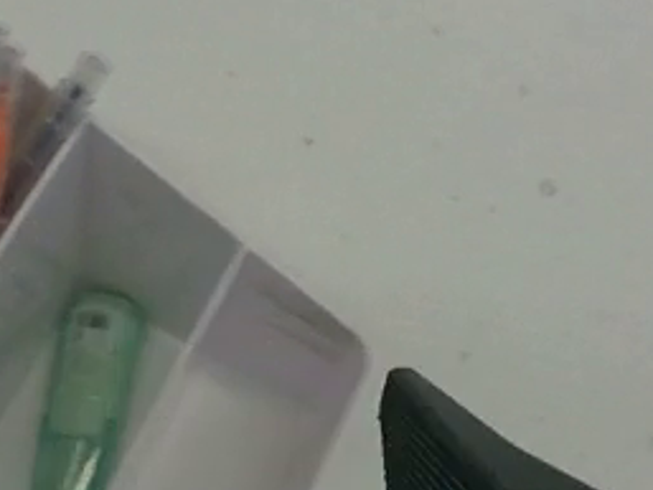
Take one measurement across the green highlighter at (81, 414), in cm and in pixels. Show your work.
Real size ≈ 2.5 cm
Edge pixels: (45, 407), (119, 423)
Size in the image = √((119 - 45)² + (423 - 407)²) = 76 px
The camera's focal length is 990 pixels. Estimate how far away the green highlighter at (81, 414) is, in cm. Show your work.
Depth = focal length · real size / size in the image = 990 · 2.5 / 76 = 32.6 cm
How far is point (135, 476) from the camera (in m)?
0.32
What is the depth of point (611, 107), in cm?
41.4
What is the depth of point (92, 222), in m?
0.29
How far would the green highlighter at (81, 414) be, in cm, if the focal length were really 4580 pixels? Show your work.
Depth = focal length · real size / size in the image = 4580 · 2.5 / 76 = 150.7 cm
